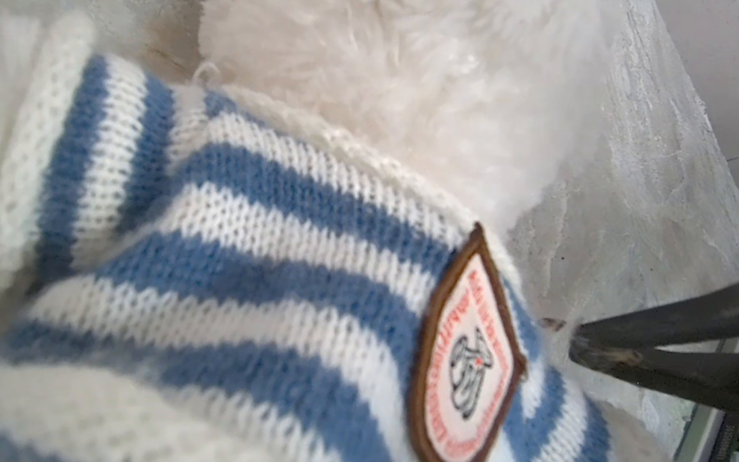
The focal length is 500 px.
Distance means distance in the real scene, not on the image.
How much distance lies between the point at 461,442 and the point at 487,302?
2.4 centimetres

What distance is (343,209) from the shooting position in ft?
0.280

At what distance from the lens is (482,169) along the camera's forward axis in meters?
0.110

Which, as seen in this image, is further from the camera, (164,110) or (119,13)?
(119,13)

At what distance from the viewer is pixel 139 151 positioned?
3.27 inches

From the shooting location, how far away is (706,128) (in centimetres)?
51.0

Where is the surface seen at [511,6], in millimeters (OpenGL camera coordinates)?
(28, 42, -103)

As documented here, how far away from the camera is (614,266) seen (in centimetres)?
33.1

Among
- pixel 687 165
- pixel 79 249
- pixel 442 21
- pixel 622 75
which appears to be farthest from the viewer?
pixel 687 165

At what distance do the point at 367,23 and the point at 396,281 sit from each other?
51 mm

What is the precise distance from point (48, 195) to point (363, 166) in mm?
54

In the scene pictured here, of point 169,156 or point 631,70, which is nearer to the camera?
point 169,156

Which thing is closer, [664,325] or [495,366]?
[495,366]

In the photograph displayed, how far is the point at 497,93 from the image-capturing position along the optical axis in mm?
107

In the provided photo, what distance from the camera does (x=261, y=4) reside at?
0.111m

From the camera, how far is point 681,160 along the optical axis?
1.475 ft

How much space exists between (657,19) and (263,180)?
533mm

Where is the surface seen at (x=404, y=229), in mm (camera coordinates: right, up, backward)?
(5, 0, -88)

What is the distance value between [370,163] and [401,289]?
0.86 inches

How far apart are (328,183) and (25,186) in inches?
1.96

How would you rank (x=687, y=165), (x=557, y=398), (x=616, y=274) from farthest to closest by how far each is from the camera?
(x=687, y=165)
(x=616, y=274)
(x=557, y=398)

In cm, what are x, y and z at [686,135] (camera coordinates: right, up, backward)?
(27.3, 7.9, -47.2)

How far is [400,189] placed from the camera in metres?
0.092
